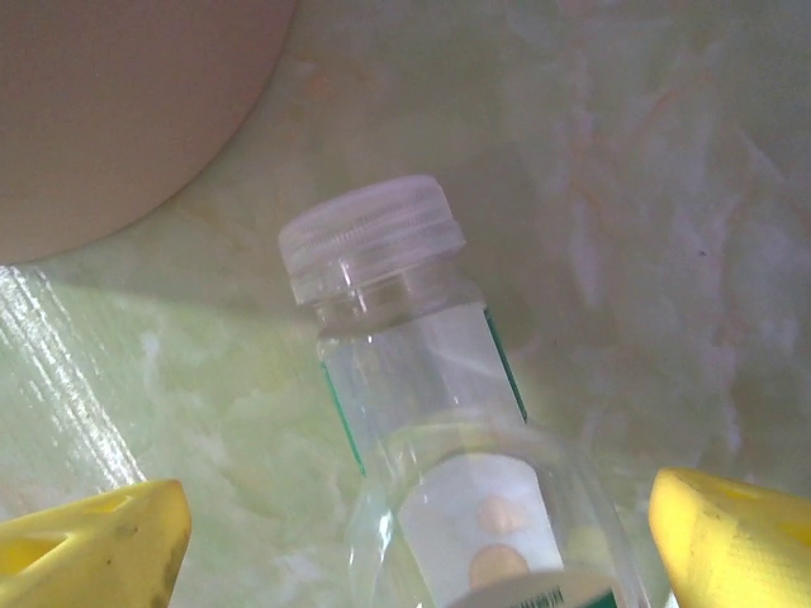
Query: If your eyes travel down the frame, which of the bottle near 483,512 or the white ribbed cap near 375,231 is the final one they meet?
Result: The bottle
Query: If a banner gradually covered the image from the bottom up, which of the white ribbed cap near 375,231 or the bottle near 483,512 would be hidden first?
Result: The bottle
